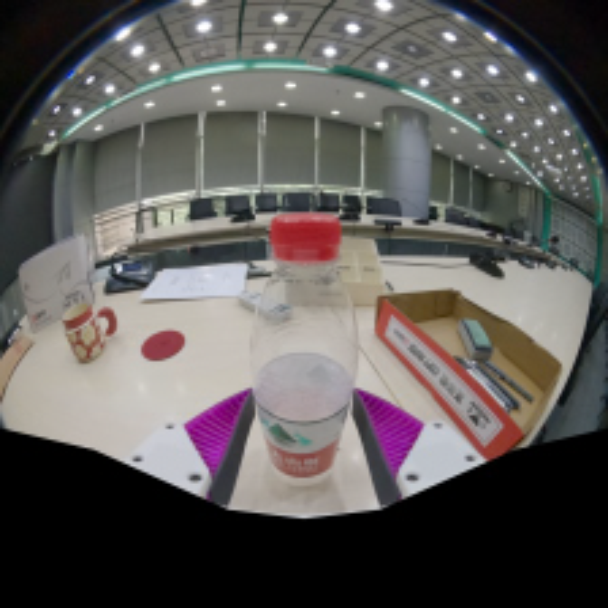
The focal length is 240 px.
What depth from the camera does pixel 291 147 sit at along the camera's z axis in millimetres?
4604

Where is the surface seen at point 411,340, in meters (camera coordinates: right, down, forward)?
(0.156, 0.056, 0.323)

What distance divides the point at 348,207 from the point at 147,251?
497.0 cm

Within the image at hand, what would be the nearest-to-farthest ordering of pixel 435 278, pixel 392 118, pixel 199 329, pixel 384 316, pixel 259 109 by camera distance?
pixel 384 316
pixel 199 329
pixel 435 278
pixel 392 118
pixel 259 109

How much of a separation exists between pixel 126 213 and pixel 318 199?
14.397 ft

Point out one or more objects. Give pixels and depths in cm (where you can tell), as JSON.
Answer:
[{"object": "white sign", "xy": [55, 275]}, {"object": "pale table", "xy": [191, 367], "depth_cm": 32.5}, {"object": "clear plastic water bottle", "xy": [302, 340]}, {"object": "round red coaster", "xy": [164, 346], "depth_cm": 36.6}, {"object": "red cap", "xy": [305, 237], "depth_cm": 9.5}]

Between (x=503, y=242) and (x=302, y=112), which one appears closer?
(x=503, y=242)

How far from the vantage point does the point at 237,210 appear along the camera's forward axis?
4469mm

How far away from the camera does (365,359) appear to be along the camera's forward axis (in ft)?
1.17

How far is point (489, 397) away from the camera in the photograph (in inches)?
7.11

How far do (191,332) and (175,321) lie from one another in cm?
6.9

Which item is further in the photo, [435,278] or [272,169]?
[272,169]

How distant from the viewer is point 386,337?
1.256ft

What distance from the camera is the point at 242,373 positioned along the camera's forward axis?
32.5 centimetres

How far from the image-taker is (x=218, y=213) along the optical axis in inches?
177.99

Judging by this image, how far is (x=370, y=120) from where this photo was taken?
14.001ft

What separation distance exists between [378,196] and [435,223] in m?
4.01

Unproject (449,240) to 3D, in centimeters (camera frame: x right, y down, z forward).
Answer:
(154.3, -67.2, 214.5)
